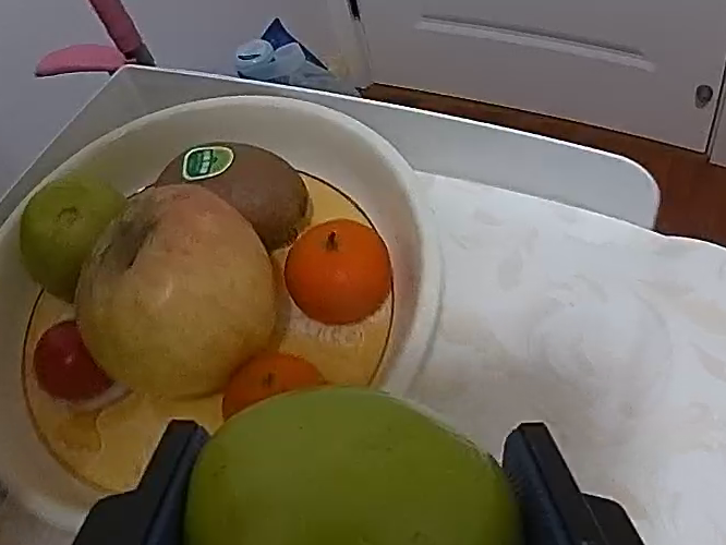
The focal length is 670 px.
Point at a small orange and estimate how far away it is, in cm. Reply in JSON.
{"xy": [336, 266], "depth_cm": 23.4}
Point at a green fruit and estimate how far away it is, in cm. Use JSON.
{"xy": [353, 536], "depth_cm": 8.4}
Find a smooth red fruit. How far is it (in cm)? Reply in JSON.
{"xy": [63, 364], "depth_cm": 23.6}
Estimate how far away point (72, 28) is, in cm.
79.9
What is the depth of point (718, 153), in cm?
117.2
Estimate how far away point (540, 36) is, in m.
1.184
